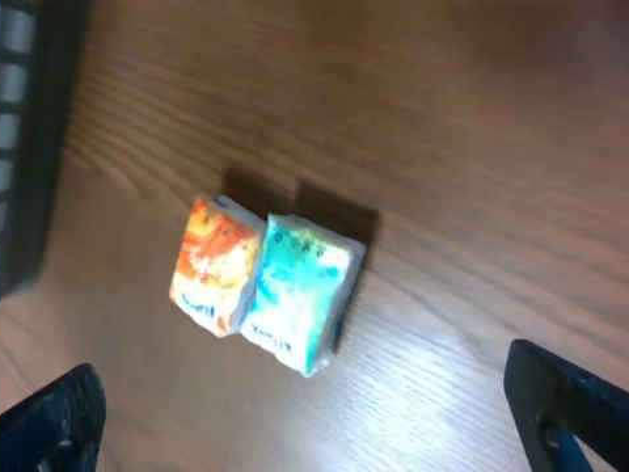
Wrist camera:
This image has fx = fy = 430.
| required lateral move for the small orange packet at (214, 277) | left |
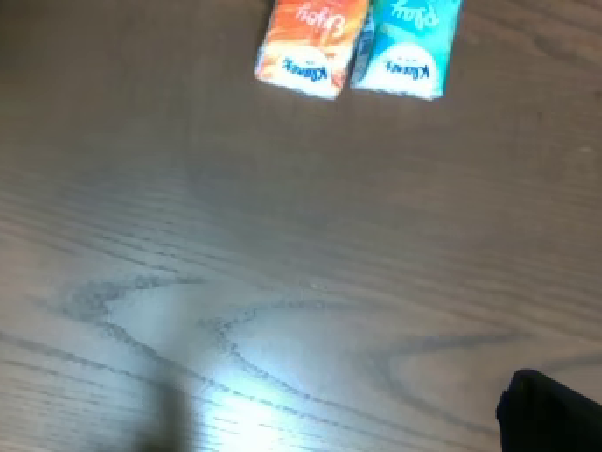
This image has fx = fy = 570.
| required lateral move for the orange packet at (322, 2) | right |
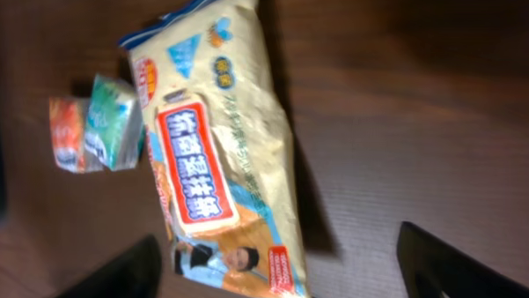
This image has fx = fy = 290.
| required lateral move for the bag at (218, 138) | left |
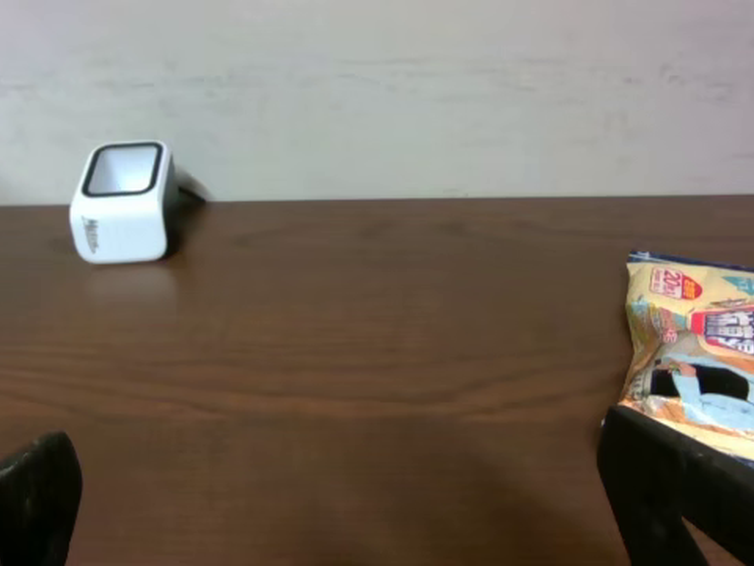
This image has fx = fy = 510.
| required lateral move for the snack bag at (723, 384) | right |
